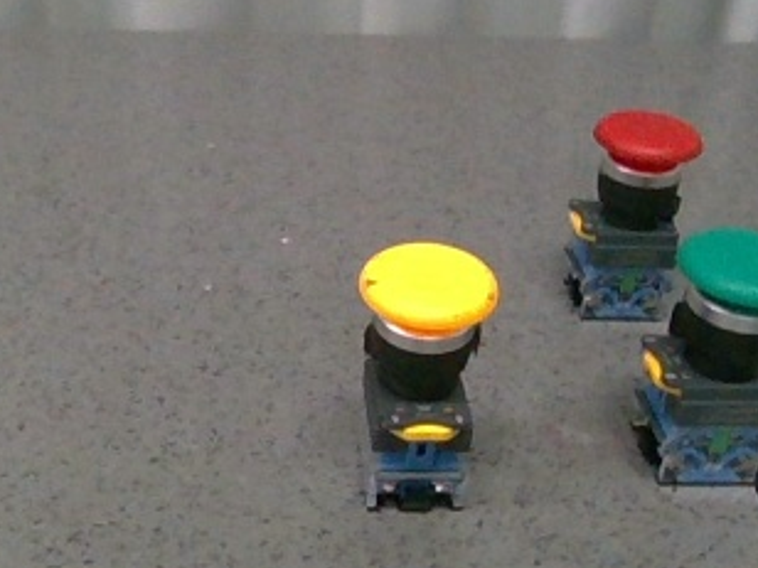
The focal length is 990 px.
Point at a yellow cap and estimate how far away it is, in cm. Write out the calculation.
Location: (424, 286)
Opposite edges: (360, 279), (499, 297)
Apparent span = √((499 − 360)² + (297 − 279)²) = 140 px
Real span ≈ 3.9 cm
Distance = focal length × real span / apparent span = 990 × 3.9 / 140 = 27.6 cm
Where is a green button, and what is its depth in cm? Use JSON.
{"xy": [746, 271], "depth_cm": 28.0}
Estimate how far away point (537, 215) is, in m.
0.461
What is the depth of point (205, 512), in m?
0.296
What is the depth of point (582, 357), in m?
0.366
